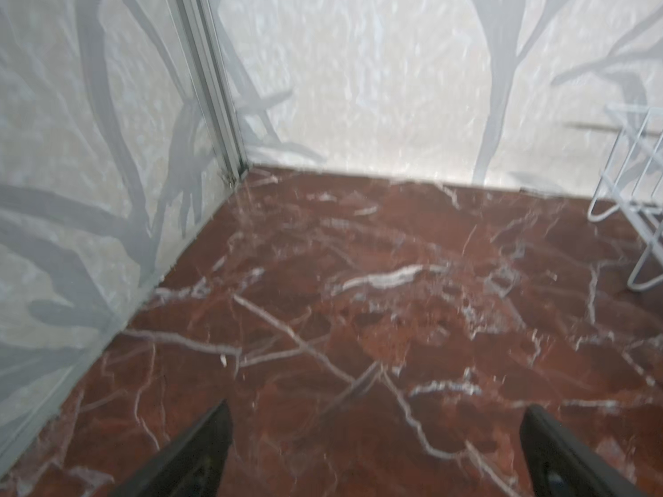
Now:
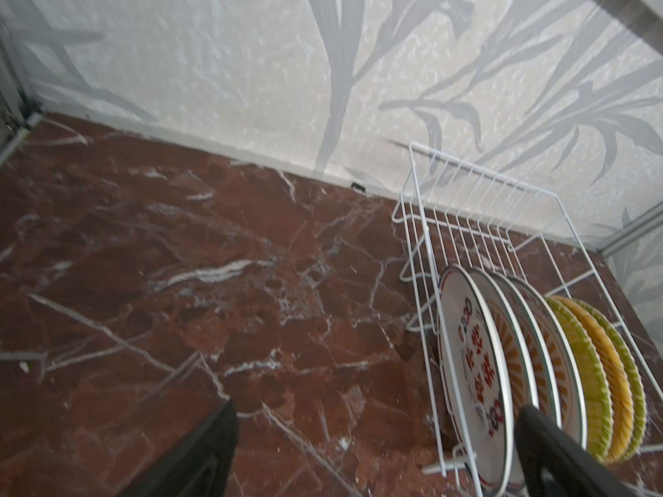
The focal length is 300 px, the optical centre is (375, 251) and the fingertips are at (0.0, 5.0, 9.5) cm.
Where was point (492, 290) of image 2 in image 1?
out of view
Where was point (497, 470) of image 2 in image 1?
out of view
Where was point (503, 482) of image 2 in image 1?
out of view
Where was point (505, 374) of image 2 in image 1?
out of view
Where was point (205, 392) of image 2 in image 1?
[390, 413]
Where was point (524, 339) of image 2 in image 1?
out of view
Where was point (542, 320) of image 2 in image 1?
out of view
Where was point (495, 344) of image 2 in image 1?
out of view
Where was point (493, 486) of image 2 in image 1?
out of view
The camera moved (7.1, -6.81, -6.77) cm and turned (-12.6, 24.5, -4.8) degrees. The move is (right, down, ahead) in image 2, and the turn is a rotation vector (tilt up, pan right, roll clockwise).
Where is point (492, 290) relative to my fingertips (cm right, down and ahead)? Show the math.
In image 1: out of view, so can't triangulate
Depth ≈ 28.0 cm
Right of the camera ≈ 10.9 cm
Down from the camera ≈ 3.4 cm
From the fingertips = (right, down, depth) - fingertips = (10.9, 3.4, 28.0) - (0.0, 5.0, 9.5) = (10.9, -1.6, 18.5) cm
Between the fingers? no
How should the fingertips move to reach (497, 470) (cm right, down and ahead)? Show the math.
In image 1: out of view, so can't triangulate
Depth ≈ 24.6 cm
Right of the camera ≈ 10.0 cm
Down from the camera ≈ 16.8 cm
From the fingertips = (right, down, depth) - fingertips = (10.0, 16.8, 24.6) - (0.0, 5.0, 9.5) = (10.0, 11.8, 15.1) cm
Between the fingers? no
